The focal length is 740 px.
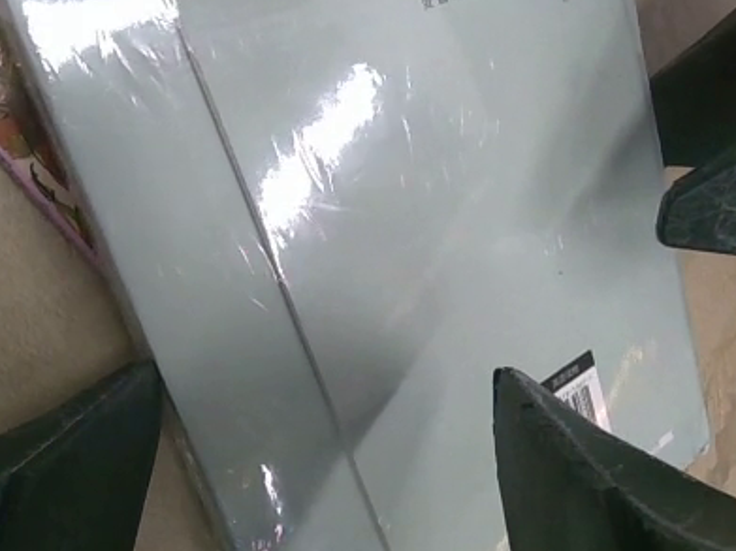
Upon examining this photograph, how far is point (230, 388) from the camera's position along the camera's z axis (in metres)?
0.148

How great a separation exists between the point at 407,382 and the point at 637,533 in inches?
3.80

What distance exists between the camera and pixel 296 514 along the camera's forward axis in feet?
0.525

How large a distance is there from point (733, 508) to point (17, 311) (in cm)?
13.1

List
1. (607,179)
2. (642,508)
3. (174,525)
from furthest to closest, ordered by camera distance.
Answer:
(607,179), (174,525), (642,508)

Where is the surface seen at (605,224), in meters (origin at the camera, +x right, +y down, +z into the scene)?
(0.063, -0.014, 0.195)

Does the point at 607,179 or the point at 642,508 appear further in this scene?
the point at 607,179

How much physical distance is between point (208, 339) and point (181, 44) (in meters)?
0.056

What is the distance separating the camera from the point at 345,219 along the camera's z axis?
155 millimetres

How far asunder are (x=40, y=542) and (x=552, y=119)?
144 millimetres

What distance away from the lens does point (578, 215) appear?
0.622 ft

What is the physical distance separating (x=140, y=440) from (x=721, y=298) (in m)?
0.232

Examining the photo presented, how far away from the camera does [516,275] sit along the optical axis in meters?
0.182

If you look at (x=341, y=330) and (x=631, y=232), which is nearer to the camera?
(x=341, y=330)

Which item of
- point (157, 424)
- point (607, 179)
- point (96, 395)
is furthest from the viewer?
point (607, 179)

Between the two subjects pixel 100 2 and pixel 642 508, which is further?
pixel 100 2

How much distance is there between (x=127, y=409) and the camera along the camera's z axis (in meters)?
0.125

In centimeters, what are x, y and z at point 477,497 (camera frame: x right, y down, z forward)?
(2.7, 5.6, 18.4)

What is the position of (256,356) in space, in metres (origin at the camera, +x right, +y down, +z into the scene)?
(-0.023, 0.016, 0.150)

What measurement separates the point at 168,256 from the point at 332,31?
0.185 ft

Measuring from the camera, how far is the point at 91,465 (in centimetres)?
10.9

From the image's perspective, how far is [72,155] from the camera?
0.128m

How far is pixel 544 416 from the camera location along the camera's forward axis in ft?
0.370
